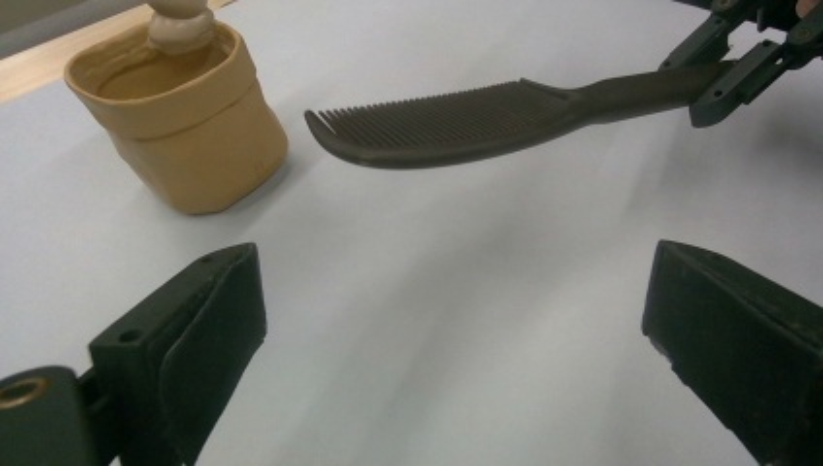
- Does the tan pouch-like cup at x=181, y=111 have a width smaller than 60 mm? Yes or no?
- No.
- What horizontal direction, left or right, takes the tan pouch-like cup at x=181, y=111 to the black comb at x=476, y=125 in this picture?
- Right.
